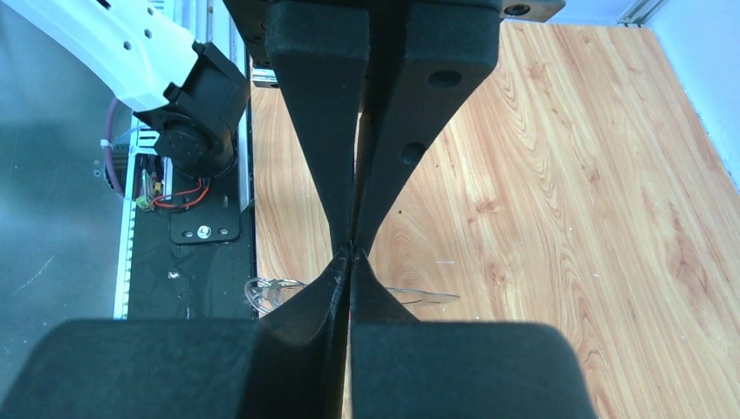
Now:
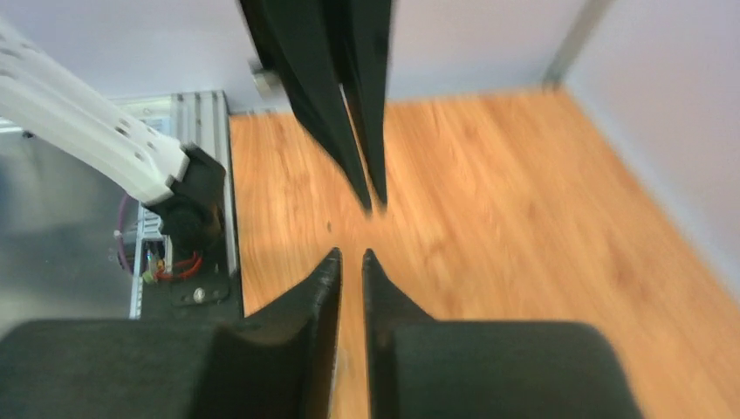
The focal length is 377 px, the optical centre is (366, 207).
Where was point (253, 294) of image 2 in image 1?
[268, 238]
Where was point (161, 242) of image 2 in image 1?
[159, 159]
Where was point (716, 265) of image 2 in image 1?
out of view
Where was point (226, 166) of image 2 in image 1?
[244, 73]
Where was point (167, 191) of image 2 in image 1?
[164, 101]
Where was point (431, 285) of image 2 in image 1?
[474, 249]
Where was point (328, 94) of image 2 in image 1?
moved
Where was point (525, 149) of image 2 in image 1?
[598, 98]
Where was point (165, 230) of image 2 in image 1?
[162, 151]
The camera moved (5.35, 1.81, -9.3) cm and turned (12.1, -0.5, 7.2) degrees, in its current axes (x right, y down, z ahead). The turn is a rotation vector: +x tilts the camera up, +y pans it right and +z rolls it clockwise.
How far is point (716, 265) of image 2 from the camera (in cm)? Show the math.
Same point in image 1: out of view, so can't triangulate
Depth ≈ 59.0 cm
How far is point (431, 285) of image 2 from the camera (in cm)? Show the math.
Same point in image 1: (474, 249)
Lens distortion: small
With the camera's turn undone = (474, 249) rotated by (-12.1, 0.5, -7.2) degrees = (492, 318)
Parallax in x = 492 − 431 = 61 px
Pixels from centre = 492 − 366 = 126 px
Depth = (focal length × move right − pixels from centre × move ahead) / parallax = (377 × 5.35 − 126 × (-9.3)) / 61 = (2016.95 − (-1171.8)) / 61 = 3188.75 / 61 = 52.3 cm
